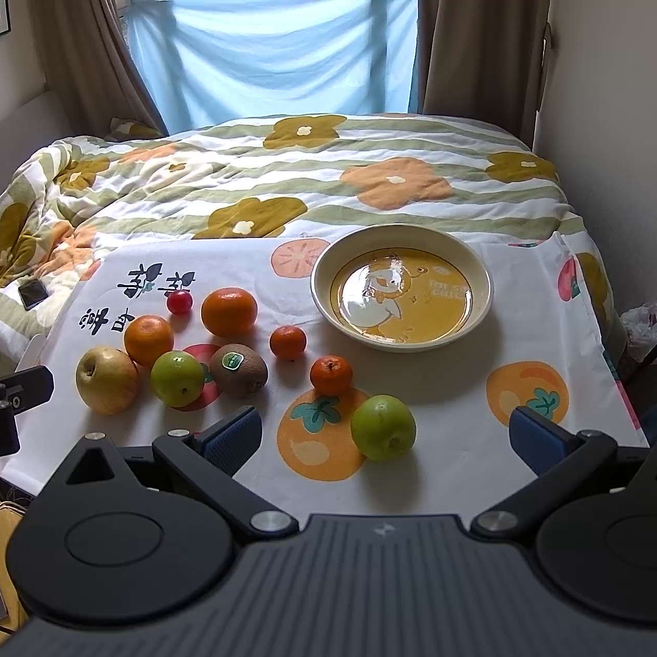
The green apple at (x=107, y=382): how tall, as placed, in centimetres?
About 6.0 cm
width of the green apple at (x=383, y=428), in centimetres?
About 5.1 cm
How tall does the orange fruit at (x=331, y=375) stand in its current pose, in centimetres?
About 3.0 cm
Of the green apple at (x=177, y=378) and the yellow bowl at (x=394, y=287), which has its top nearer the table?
The yellow bowl
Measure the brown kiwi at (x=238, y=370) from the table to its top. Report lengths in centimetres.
About 3.7 cm
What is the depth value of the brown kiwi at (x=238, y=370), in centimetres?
About 32.9 cm
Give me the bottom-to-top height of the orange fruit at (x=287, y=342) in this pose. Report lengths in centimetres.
About 2.8 cm
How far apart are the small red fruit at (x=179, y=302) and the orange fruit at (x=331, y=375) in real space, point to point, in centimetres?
About 21.5 cm
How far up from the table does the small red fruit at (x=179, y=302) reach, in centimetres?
About 2.3 cm
